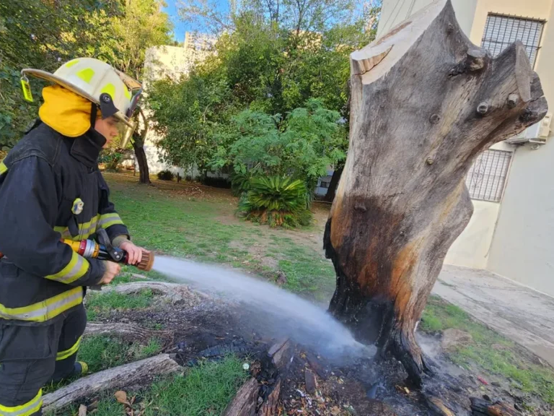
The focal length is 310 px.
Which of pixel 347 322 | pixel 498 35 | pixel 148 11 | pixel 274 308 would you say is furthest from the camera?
pixel 148 11

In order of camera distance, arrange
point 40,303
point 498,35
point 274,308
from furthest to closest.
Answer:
point 498,35, point 274,308, point 40,303

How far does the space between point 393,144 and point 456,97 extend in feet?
1.39

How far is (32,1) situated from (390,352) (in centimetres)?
699

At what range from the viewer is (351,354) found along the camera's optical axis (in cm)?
273

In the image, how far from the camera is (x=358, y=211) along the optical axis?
7.72ft

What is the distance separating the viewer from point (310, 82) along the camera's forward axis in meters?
11.9

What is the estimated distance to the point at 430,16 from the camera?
2.01 m

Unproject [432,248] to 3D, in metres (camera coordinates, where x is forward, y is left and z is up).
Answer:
(2.42, -1.14, -0.30)

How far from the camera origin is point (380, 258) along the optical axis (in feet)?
7.83

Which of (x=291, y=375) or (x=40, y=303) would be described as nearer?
(x=40, y=303)

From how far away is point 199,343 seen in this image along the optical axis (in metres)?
2.61

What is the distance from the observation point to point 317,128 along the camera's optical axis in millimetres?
8074

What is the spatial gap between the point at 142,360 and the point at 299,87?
1137 centimetres

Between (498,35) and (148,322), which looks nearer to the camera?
(148,322)

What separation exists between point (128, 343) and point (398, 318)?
2.16m

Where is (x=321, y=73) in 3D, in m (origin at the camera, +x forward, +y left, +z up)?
(11.86, -1.61, 5.06)

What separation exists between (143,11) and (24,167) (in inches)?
521

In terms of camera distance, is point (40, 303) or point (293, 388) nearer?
point (40, 303)

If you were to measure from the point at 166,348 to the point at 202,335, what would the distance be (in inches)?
13.9

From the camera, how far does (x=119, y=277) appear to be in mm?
3623

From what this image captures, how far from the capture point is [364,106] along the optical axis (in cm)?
220

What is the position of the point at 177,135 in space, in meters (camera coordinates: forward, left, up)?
(11.25, 3.77, 2.72)
